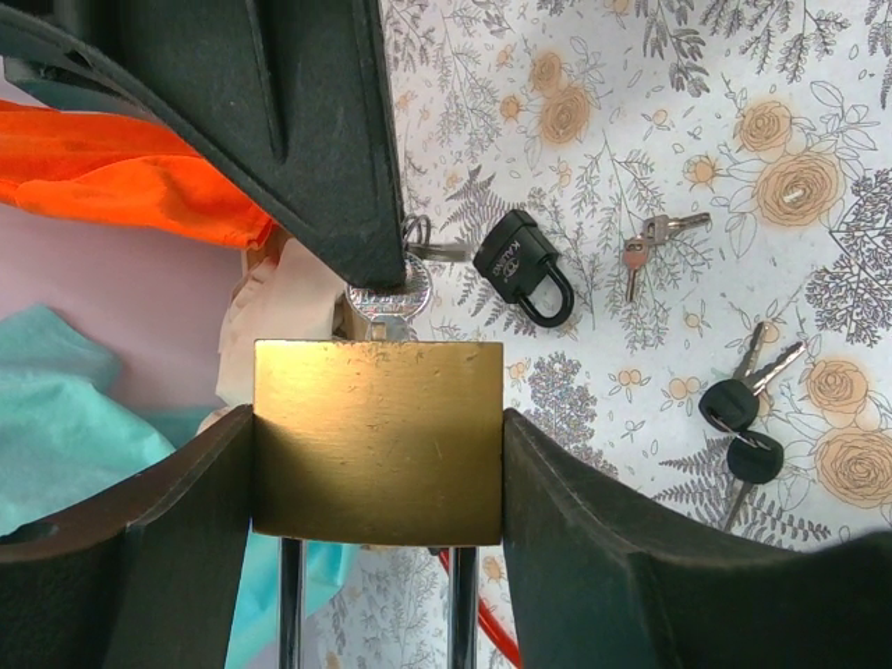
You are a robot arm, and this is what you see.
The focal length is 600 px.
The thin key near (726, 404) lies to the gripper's right.
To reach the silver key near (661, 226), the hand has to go right.
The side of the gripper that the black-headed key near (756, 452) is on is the right.
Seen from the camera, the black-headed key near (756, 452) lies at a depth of 32.6 cm.
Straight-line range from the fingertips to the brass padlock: 2.1 cm.
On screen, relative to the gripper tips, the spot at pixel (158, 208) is higher.
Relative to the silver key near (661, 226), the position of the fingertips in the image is lower.
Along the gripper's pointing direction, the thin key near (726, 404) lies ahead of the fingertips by 10.6 cm.
